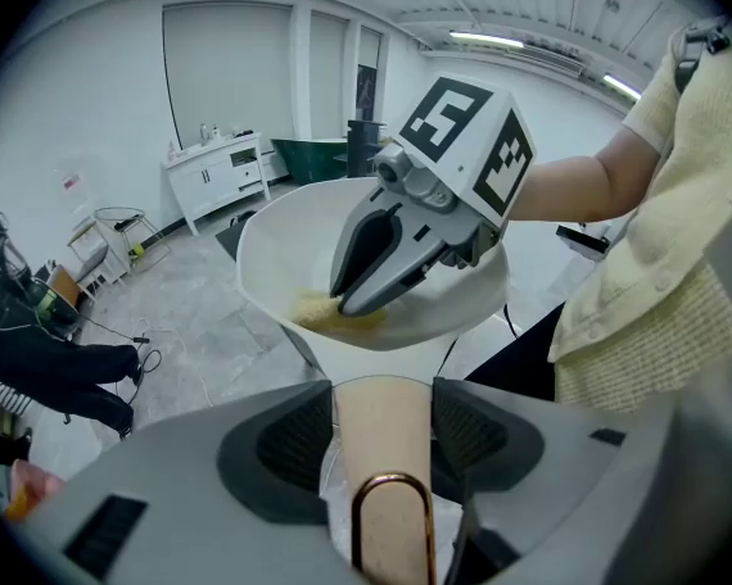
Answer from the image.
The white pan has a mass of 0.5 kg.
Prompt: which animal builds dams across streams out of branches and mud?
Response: Beavers build dams out of branches and mud.

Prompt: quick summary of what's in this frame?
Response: A gripper holds a white pan by its beige handle while a second gripper with black-and-white markers reaches into the pan near a yellowish scrubber, in a white room with people nearby.

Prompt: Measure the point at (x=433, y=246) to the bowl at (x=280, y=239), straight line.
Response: 208 millimeters

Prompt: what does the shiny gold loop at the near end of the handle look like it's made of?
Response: Metal

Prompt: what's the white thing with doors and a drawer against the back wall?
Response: A cabinet

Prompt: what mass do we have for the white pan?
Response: The white pan has a mass of 0.5 kg.

